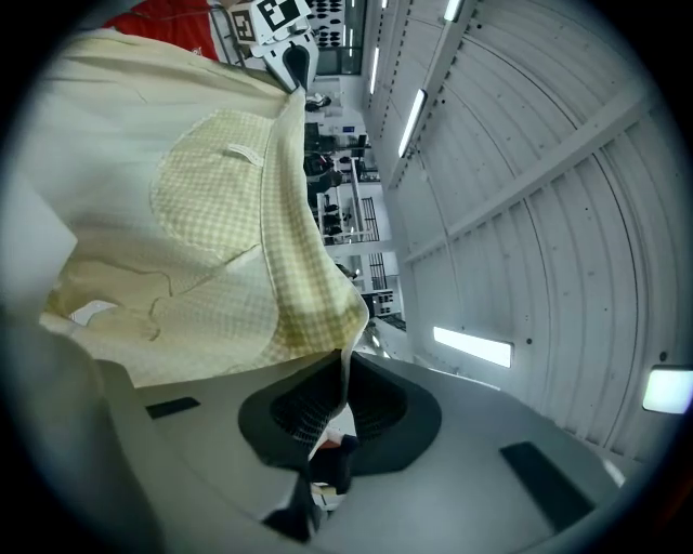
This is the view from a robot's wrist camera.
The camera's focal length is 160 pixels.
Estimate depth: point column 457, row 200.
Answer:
1770 millimeters.
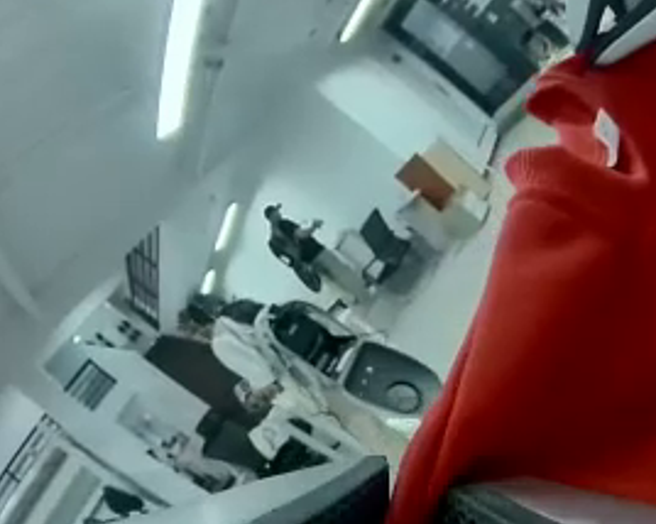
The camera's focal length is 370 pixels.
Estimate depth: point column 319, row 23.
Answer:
3982 millimeters.
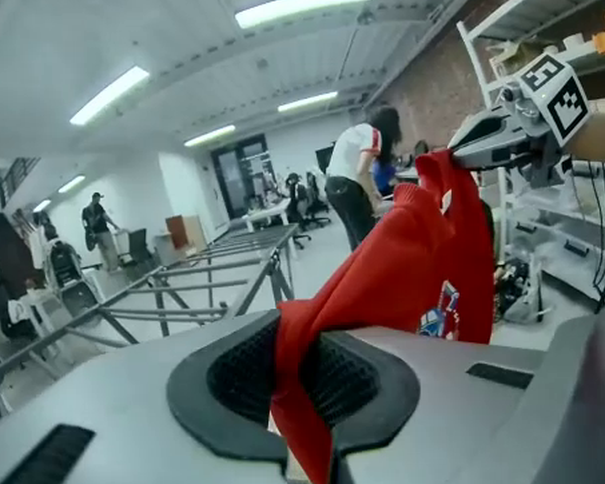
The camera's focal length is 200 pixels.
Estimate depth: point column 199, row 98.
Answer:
2585 millimeters.
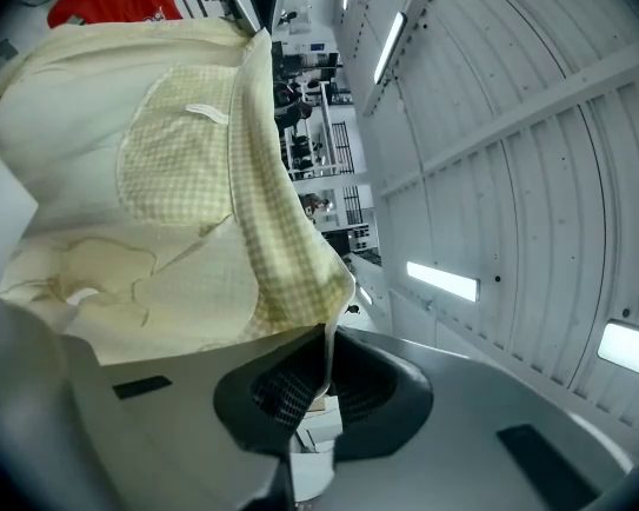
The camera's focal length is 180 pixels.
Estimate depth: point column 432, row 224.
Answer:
2129 millimeters.
